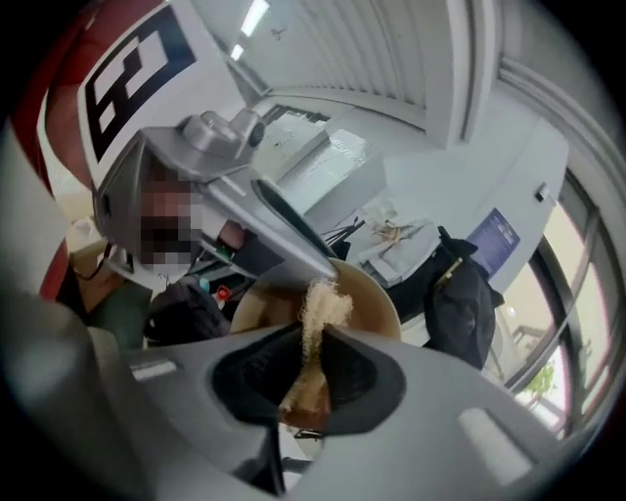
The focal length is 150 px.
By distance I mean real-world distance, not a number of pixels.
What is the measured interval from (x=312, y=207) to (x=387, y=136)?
1200 mm

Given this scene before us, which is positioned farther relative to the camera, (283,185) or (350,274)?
(283,185)

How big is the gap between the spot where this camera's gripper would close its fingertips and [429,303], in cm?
54.7

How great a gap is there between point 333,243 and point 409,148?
1.18 meters

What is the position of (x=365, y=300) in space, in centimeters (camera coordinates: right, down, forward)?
(4.5, 4.6, 12.4)

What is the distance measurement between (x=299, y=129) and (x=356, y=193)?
0.76 meters

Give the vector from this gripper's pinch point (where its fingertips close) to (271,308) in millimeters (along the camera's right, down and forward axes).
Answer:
(-32, 0, 18)

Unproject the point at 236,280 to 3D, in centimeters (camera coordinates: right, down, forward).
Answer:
(-39.4, 15.2, 67.8)

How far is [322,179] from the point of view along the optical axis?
88.3 cm

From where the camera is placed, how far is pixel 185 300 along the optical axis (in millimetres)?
327

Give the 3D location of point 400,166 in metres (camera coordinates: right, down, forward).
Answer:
(0.730, -0.709, 1.046)

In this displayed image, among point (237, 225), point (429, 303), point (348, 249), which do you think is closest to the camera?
point (237, 225)

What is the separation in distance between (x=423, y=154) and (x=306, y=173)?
1049mm

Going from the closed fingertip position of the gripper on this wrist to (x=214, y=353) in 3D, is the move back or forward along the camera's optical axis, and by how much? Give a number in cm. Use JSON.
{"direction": "back", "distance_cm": 6.5}

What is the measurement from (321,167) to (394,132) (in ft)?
3.38

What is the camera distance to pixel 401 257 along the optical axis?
0.58 meters

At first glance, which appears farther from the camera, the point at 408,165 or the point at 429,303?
the point at 408,165

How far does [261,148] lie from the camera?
1211mm

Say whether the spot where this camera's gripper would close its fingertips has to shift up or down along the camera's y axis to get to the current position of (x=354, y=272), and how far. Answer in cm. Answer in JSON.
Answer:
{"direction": "up", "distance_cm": 3.3}

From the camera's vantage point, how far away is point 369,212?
0.77 m

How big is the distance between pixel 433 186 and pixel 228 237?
1.34 metres

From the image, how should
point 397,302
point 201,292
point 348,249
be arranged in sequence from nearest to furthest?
point 201,292
point 397,302
point 348,249

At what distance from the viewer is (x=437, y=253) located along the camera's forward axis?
0.59 metres

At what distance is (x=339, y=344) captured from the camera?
65mm

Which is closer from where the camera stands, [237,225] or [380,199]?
[237,225]

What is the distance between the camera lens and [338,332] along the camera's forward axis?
73 millimetres

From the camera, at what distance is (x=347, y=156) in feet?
2.76
